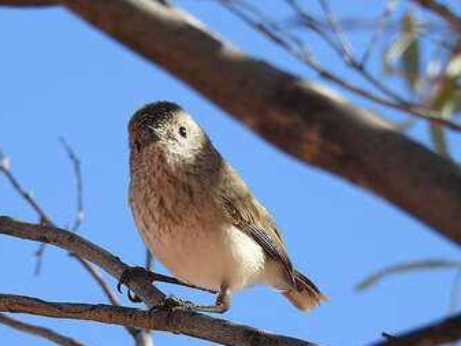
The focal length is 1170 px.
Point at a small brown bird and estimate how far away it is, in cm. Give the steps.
Location: (203, 214)
Edge pixels: (132, 118), (301, 309)
Apparent span = √((301 − 132)² + (309 − 118)²) = 255 px
True span ≈ 7.2 cm
Depth = focal length × true span ÷ apparent span = 1170 × 7.2 ÷ 255 = 33.0 cm
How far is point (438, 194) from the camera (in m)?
0.18
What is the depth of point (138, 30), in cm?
18.2
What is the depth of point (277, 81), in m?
0.18
